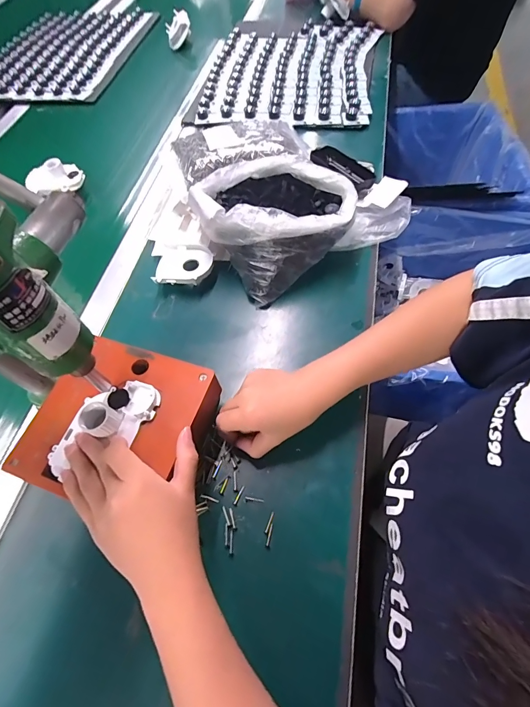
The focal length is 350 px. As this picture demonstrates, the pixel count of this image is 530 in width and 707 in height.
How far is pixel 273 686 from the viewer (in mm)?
262

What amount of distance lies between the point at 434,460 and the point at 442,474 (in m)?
0.018

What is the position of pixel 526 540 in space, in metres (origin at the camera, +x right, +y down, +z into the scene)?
(0.145, 0.103, 0.194)

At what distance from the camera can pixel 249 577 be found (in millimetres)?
312

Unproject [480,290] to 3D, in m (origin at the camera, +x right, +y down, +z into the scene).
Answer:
(0.199, -0.058, 0.323)

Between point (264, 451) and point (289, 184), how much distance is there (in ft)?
1.246

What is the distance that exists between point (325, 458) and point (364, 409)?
2.68 inches

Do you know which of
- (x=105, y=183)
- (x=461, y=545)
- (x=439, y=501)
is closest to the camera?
(x=461, y=545)

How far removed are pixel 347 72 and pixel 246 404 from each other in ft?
2.465

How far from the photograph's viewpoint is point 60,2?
1.225 metres

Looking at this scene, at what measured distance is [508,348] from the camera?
0.944ft

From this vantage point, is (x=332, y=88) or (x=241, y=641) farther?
(x=332, y=88)

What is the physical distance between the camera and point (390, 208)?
504mm

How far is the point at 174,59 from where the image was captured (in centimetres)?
87.8

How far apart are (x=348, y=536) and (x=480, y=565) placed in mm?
144

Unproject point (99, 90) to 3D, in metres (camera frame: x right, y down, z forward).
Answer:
(-0.372, -0.591, 0.789)

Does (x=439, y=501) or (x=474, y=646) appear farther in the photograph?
(x=439, y=501)

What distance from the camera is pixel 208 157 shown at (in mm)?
548

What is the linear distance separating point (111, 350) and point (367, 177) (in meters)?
0.441

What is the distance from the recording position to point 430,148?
95.5 centimetres

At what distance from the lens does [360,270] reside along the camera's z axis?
1.607ft

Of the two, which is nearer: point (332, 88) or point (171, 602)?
point (171, 602)

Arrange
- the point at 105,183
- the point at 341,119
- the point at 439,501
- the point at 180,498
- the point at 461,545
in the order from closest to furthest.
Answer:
the point at 461,545, the point at 439,501, the point at 180,498, the point at 341,119, the point at 105,183
